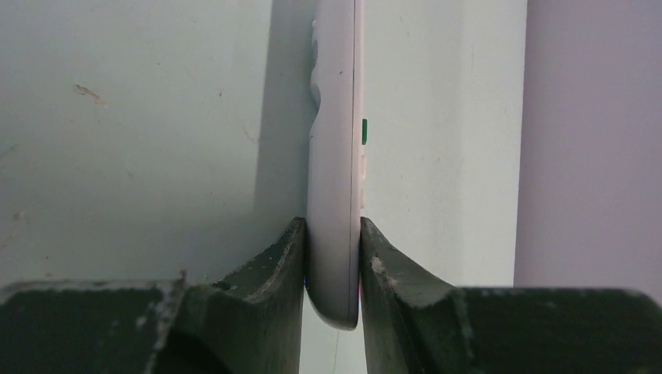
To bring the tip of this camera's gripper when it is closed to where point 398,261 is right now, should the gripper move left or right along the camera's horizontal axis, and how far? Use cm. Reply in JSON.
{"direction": "right", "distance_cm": 1.9}

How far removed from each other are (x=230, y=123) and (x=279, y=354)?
85 millimetres

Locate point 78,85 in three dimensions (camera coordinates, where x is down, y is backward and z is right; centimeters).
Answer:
(-2.8, -9.0, -6.9)

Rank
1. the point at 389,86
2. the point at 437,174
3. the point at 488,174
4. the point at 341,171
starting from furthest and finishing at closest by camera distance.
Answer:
the point at 488,174 → the point at 437,174 → the point at 389,86 → the point at 341,171

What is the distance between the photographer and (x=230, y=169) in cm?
12.7

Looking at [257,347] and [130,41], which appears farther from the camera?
[130,41]

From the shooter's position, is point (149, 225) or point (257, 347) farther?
point (149, 225)

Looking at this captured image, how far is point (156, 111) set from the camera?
0.106m

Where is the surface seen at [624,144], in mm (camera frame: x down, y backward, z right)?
(-62, -467, 410)

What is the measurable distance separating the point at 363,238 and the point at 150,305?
0.298ft

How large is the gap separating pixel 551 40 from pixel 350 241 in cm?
59.9

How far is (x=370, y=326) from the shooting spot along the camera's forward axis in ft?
0.319

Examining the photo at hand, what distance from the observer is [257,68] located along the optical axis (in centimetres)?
13.6

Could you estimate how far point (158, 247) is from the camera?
107 millimetres

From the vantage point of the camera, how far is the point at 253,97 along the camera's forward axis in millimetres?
134

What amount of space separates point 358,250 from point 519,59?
513 mm

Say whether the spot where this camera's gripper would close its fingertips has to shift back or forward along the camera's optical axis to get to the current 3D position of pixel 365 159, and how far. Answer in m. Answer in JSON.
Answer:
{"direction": "forward", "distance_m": 0.041}

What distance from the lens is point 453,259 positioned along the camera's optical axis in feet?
0.995

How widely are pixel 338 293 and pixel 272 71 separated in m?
0.094

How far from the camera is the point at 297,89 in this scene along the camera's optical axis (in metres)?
0.153

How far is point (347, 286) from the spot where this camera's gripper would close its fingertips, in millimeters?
33

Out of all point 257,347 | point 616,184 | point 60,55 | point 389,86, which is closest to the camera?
point 257,347

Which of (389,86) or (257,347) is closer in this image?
(257,347)

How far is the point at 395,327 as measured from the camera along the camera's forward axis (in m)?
0.059

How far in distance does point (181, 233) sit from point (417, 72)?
7.86 inches

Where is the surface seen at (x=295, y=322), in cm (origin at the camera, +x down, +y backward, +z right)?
(4.0, -9.9, -1.1)

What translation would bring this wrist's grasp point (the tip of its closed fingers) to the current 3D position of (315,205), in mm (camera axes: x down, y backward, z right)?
(-11, 21, -6)
